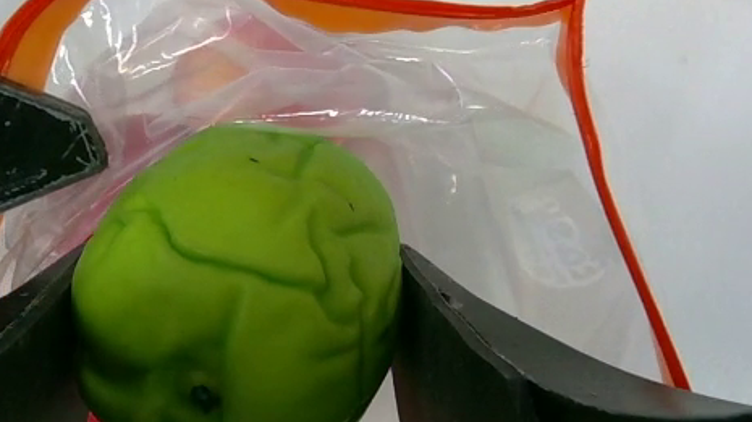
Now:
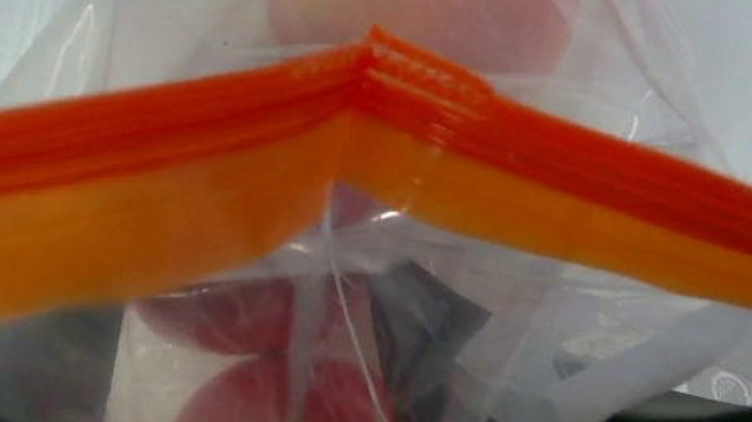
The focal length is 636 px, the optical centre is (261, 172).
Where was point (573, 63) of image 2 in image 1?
out of view
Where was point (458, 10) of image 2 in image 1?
out of view
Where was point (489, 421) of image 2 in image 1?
on the gripper
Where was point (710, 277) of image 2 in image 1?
out of view
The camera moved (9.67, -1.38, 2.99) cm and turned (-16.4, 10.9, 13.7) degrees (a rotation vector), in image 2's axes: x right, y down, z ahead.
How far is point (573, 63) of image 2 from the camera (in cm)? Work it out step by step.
Match in image 1: out of view, so can't triangulate
Depth ≈ 18.5 cm
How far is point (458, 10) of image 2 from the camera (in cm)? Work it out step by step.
Match in image 1: out of view, so can't triangulate
Depth ≈ 19.2 cm
